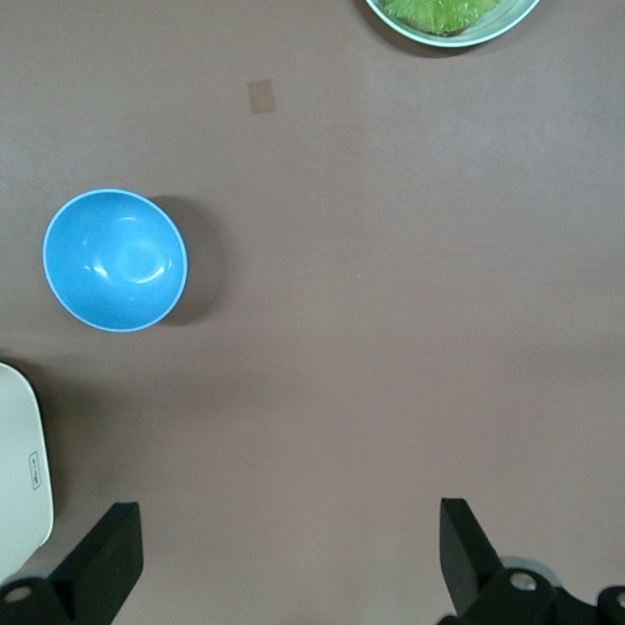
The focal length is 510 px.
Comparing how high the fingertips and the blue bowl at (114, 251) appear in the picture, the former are lower.
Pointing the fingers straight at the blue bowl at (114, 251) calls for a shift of 206 mm left and 100 mm up.
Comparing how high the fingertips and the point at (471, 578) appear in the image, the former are higher.
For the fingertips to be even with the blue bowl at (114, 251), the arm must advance 361 mm.
